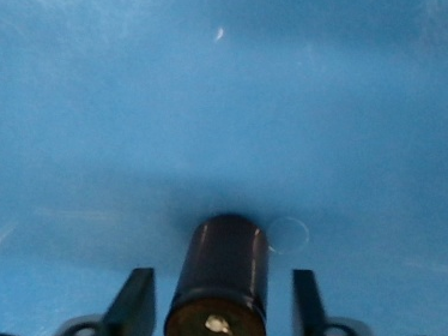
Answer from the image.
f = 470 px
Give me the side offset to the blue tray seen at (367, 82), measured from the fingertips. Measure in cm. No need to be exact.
right: 5

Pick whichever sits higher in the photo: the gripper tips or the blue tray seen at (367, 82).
the blue tray seen at (367, 82)

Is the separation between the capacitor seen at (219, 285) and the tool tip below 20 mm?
no

